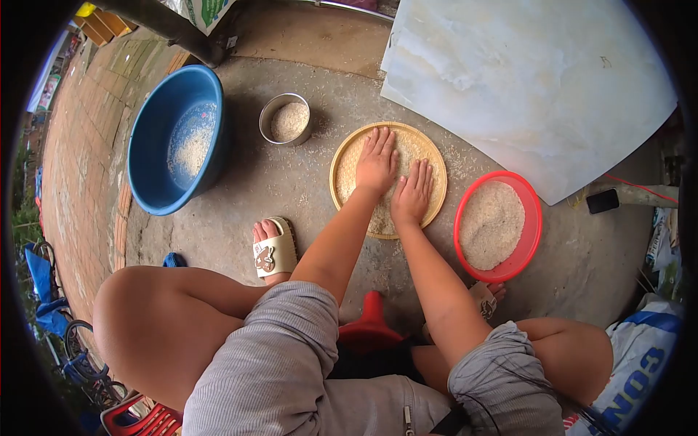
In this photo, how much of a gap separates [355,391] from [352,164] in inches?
17.90

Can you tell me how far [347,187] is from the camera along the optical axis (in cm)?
51.9

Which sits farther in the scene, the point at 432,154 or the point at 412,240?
the point at 432,154

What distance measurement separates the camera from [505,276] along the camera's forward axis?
42.9 cm

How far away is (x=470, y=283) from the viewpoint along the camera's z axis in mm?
523

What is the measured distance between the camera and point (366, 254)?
541mm

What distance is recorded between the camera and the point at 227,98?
51.4cm

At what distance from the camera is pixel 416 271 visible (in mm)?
369

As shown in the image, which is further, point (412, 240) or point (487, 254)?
point (487, 254)

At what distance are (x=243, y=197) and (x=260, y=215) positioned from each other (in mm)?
71

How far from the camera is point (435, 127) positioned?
0.493 meters

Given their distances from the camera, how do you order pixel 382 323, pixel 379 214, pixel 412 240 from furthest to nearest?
pixel 379 214, pixel 382 323, pixel 412 240

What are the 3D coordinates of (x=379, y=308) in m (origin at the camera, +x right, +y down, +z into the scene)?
(0.060, 0.217, 0.501)

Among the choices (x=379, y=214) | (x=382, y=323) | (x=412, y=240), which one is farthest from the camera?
(x=379, y=214)

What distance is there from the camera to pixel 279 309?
196 mm

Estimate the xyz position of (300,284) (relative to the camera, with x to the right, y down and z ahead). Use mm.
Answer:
(-61, 78, 245)

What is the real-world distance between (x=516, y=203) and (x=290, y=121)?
609 millimetres

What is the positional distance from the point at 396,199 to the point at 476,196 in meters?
0.204

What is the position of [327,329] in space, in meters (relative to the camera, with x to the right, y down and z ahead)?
(-0.028, 0.118, 0.212)

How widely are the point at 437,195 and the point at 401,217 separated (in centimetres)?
11.8

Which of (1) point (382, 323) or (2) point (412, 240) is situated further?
(1) point (382, 323)

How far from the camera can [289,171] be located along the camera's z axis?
53.3cm

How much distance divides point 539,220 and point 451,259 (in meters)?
0.265
